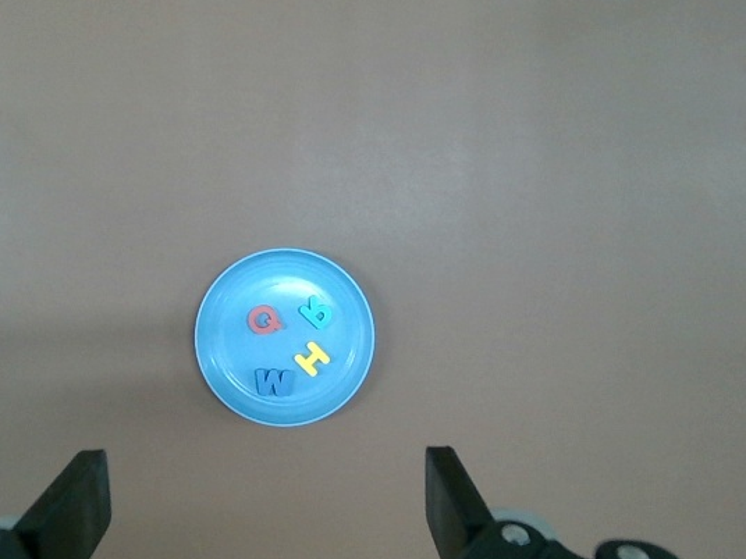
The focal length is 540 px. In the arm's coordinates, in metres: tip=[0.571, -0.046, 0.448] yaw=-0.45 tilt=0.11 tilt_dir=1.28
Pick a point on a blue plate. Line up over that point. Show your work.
Blue plate: at (283, 323)
Spot straight below the gripper: (297, 307)
Error right in the picture ≈ -0.017 m
Error up in the picture ≈ -0.017 m
Picture right, in the arm's axes = (cos(yaw), sin(yaw)) = (cos(-0.45), sin(-0.45)) = (0.900, -0.435)
Picture up, in the arm's axes = (-sin(yaw), cos(yaw)) = (0.435, 0.900)
Move = error right · picture right + error up · picture up = -0.017 · (0.900, -0.435) + (-0.017) · (0.435, 0.900) = (-0.023, -0.008) m
Target = tip + move = (0.571, -0.046) + (-0.023, -0.008) = (0.548, -0.054) m
Distance to move = √((-0.023)² + (-0.008)²) = 0.024 m
Lined up to begin with (within 0.02 m)? 0.024 ≥ 0.02, so no
